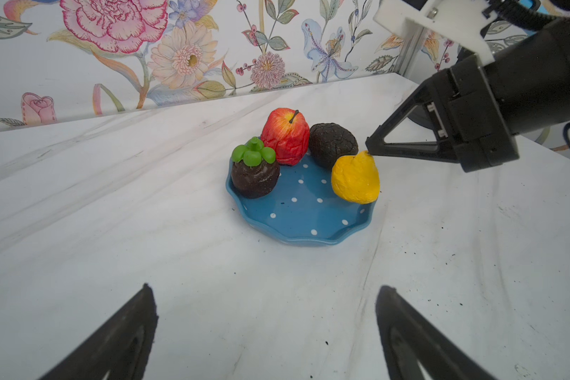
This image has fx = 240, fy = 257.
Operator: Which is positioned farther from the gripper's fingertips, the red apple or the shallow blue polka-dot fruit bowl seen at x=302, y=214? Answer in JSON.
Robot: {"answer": "red apple"}
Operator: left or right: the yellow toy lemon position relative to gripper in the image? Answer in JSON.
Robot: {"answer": "right"}
